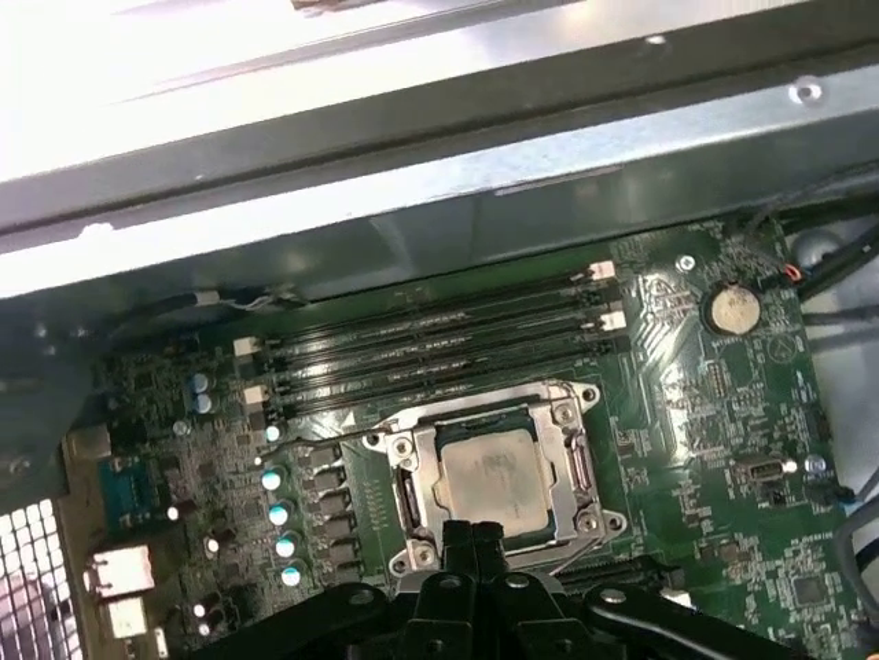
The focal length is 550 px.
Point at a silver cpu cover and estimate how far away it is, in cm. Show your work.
Position in the image: (501, 454)
Opposite edges: (398, 506), (592, 467)
Apparent size = sqrt((592 - 398)**2 + (506 - 467)**2) = 198 px
Real size ~ 8.3 cm
Depth = focal length * real size / apparent size = 550 * 8.3 / 198 = 23.1 cm
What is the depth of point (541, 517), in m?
0.22
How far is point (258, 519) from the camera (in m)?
0.24
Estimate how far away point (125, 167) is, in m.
0.09
